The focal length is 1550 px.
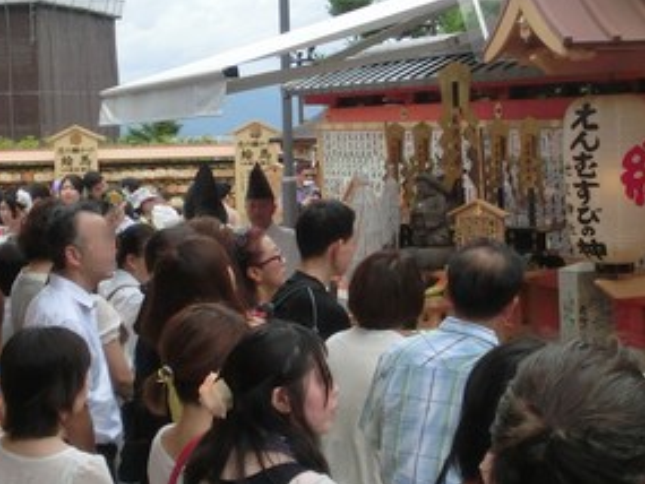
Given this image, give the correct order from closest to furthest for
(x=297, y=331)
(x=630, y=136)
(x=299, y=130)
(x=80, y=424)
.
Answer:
1. (x=297, y=331)
2. (x=80, y=424)
3. (x=630, y=136)
4. (x=299, y=130)

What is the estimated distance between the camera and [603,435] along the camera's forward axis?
2210 mm

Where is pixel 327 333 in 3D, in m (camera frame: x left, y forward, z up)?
(-0.02, 5.94, -0.35)

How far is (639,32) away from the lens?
29.8 ft

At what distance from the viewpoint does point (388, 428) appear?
4580 mm

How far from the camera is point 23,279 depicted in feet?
22.3

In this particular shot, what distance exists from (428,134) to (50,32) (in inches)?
853

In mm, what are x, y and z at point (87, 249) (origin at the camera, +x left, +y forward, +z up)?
(941, 6237, -31)

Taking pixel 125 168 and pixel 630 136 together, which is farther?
pixel 125 168

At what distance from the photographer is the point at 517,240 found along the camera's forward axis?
13072 mm

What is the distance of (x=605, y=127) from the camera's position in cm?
982

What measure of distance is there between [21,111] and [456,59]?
73.1 ft

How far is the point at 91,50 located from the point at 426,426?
33453 mm

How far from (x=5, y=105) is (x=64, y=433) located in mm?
31213

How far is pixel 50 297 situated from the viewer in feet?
20.2

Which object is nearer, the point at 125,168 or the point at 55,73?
the point at 125,168

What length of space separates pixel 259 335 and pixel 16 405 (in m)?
0.81

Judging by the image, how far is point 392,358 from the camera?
461cm

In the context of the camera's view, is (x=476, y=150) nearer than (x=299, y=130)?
Yes

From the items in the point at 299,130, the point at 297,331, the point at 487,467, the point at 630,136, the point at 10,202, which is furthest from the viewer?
the point at 299,130

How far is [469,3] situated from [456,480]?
771 cm

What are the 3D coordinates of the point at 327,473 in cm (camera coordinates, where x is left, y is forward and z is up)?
(-1, 374, -56)

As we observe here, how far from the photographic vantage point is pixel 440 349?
449 centimetres
